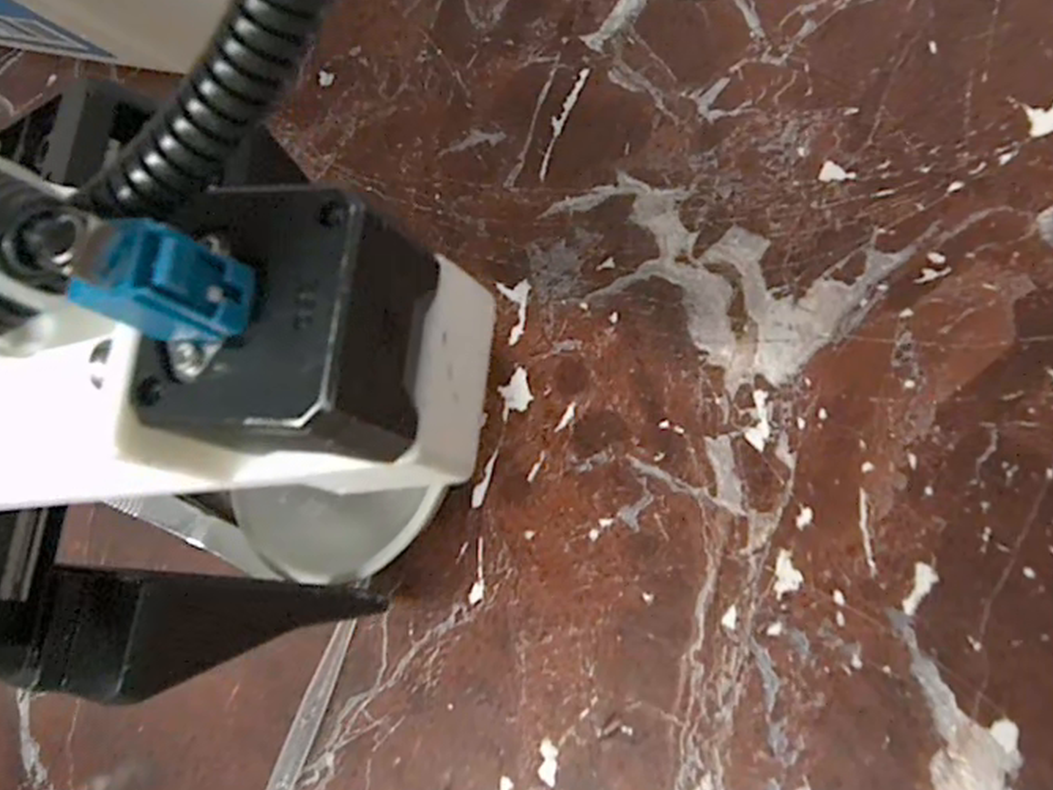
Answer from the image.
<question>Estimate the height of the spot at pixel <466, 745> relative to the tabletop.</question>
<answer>0.0 in.</answer>
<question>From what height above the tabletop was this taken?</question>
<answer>9.1 in.</answer>
